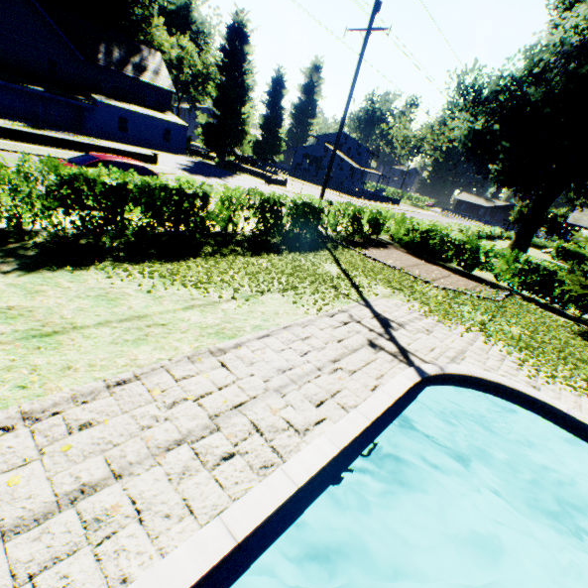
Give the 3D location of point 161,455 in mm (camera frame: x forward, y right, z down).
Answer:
(3448, -1435, 1740)

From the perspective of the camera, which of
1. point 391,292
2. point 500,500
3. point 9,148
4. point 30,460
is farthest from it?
point 9,148

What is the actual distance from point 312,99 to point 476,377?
83424 mm

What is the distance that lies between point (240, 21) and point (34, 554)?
44.2m

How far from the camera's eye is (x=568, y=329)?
1196 centimetres

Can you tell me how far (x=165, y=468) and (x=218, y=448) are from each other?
1.97ft

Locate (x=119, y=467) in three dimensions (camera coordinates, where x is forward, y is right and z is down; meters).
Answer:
(3.23, -1.76, 1.75)

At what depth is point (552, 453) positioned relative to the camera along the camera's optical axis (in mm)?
6710

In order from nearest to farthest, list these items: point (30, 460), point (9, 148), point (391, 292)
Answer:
point (30, 460)
point (391, 292)
point (9, 148)

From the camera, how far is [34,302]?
17.3ft

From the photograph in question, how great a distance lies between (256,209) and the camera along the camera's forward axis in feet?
37.4

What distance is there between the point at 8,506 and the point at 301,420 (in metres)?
3.06

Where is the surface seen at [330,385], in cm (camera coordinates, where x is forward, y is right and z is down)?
(531, 61, 151)

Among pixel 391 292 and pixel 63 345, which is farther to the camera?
pixel 391 292

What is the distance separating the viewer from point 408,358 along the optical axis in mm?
6827

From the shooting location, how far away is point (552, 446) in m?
6.69

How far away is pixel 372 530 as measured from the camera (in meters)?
6.38

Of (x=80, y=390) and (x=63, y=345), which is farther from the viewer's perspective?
(x=63, y=345)

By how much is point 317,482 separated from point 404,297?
7516 mm

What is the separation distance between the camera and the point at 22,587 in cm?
230

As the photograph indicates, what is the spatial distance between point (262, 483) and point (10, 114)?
44084mm

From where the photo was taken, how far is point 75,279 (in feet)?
20.7

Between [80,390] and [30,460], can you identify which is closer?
[30,460]
